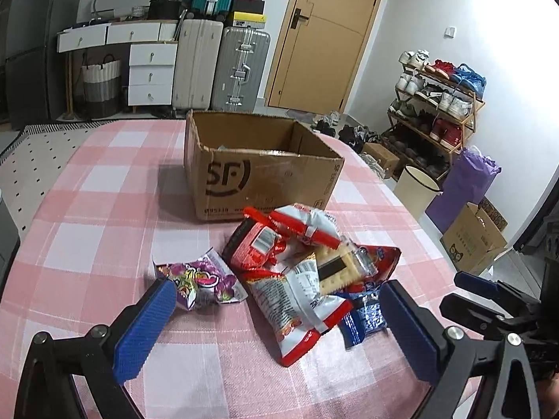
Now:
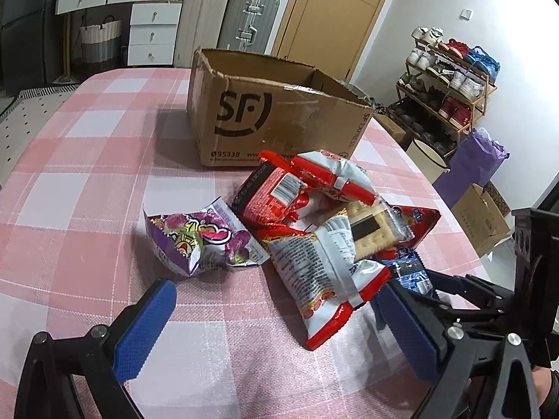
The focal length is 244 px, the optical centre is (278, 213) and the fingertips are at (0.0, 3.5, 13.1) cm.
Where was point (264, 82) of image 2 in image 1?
[242, 151]
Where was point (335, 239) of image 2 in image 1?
[301, 280]
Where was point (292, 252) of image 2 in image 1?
[268, 291]
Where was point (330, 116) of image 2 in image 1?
[303, 171]
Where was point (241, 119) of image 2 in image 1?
[226, 183]
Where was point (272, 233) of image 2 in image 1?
[254, 275]
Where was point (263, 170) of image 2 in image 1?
[245, 226]
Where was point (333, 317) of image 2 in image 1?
[302, 341]
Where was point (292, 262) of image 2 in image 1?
[268, 298]
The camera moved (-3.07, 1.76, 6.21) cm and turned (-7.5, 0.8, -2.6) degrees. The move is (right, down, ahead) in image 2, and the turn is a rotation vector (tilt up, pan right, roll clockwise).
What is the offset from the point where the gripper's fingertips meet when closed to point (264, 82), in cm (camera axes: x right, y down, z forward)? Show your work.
Same point in image 1: (242, 151)
Lens distortion: too large to triangulate
Depth ≈ 24.8 cm
Right of the camera ≈ -1.5 cm
Down from the camera ≈ -14.8 cm
From the fingertips = (right, down, depth) - fingertips = (-1.5, -14.8, 24.8) - (0.0, 3.5, 13.1) = (-1.5, -18.3, 11.7) cm
Between the fingers? no
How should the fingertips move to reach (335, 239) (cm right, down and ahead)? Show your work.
Same point in image 1: (301, 280)
Lens distortion: small
With the camera's turn undone = (301, 280) rotated by (7.5, -0.8, 2.6) degrees = (295, 247)
Disparity in x = 295 - 335 = -40 px
Pixels from centre = 295 - 278 = 17 px
Depth = (focal length · move right - pixels from centre · move ahead) / disparity = (244 · (-3.07) - 17 · 6.21) / (-40) = (-749.08 - 105.57) / (-40) = -854.65 / (-40) = 21.4 cm
Right of the camera ≈ 5.2 cm
Down from the camera ≈ 2.4 cm
From the fingertips = (right, down, depth) - fingertips = (5.2, 2.4, 21.4) - (0.0, 3.5, 13.1) = (5.2, -1.1, 8.3) cm
Between the fingers? no
